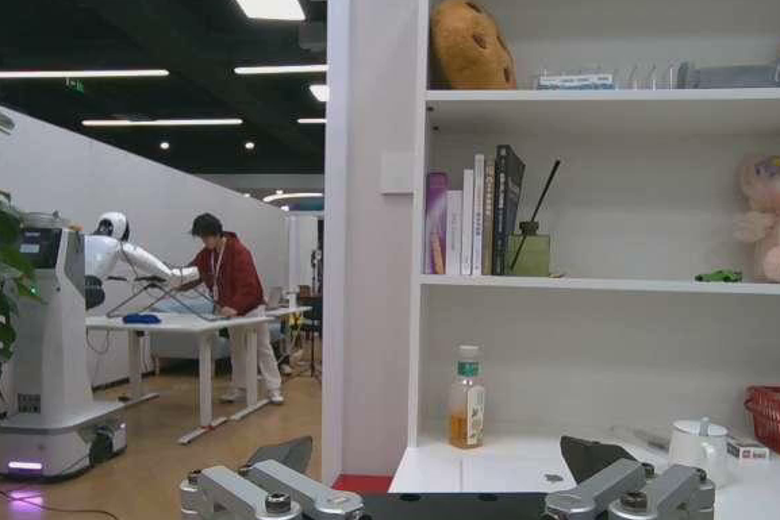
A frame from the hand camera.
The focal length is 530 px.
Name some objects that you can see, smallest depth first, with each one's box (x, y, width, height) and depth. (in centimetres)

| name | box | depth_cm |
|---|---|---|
| white mug | [669, 419, 60, 69] | 87.6 |
| green toy car | [695, 269, 49, 13] | 101.9 |
| orange juice bottle | [449, 344, 36, 104] | 104.4 |
| book | [470, 154, 15, 122] | 104.6 |
| small white box | [727, 435, 44, 27] | 104.7 |
| book | [461, 169, 13, 107] | 105.0 |
| book | [492, 145, 33, 131] | 105.6 |
| book | [445, 190, 17, 86] | 107.1 |
| book | [423, 173, 26, 101] | 107.3 |
| green reed diffuser | [507, 159, 54, 118] | 110.5 |
| white table | [87, 313, 186, 131] | 339.9 |

